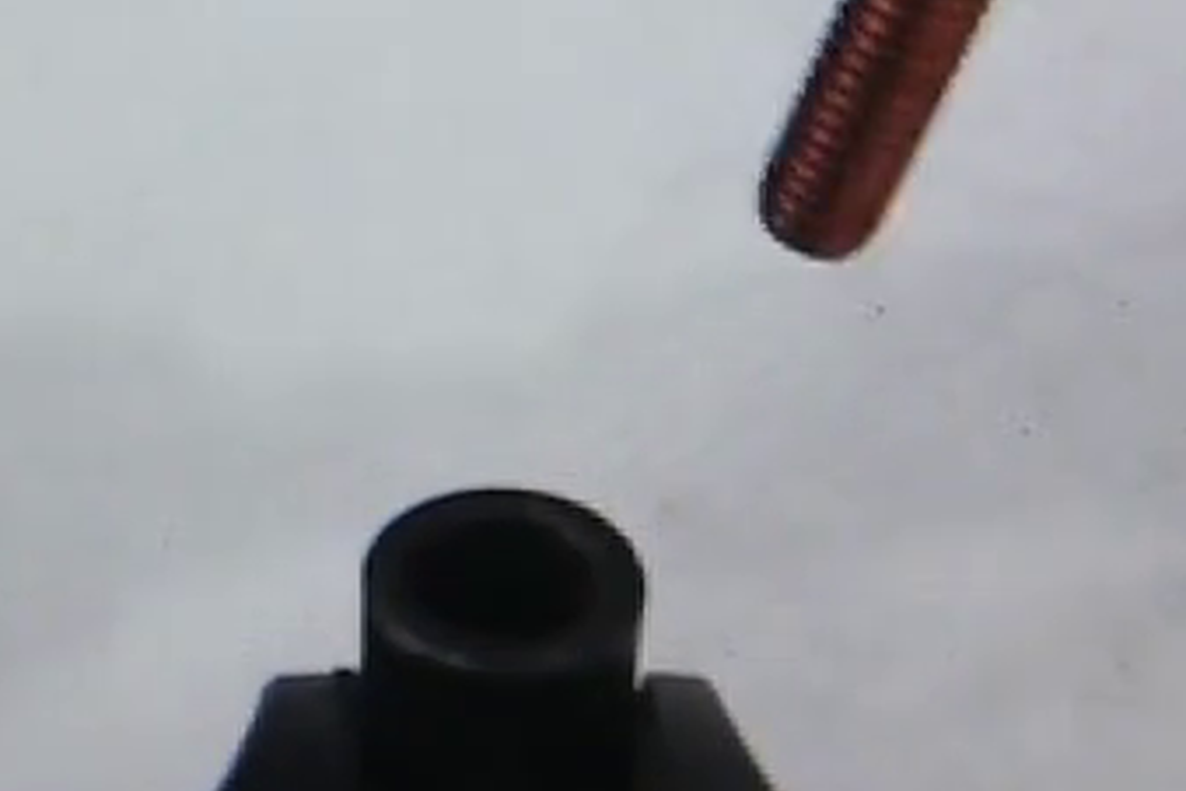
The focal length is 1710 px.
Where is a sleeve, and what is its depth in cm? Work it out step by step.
Position in the image: (502, 596)
Endpoints: (361, 751), (630, 768)
Size in the image = sqrt((630 - 361)^2 + (768 - 751)^2) = 270 px
Real size: about 1.7 cm
Depth = focal length * real size / size in the image = 1710 * 1.7 / 270 = 10.8 cm
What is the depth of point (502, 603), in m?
0.109
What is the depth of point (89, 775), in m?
0.372
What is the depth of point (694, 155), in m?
0.418
